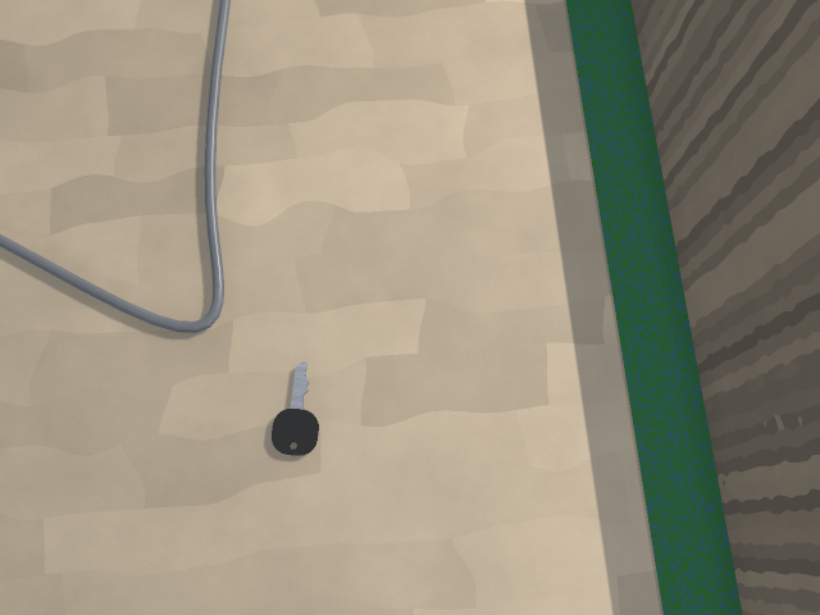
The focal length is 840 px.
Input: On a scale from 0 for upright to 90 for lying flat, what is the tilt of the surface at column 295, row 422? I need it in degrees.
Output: 90
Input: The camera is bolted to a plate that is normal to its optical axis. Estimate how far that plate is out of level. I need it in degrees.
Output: 15
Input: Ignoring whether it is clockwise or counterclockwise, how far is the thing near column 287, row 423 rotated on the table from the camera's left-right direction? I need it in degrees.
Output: 85
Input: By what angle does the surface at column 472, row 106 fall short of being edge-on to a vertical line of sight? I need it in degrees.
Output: 90
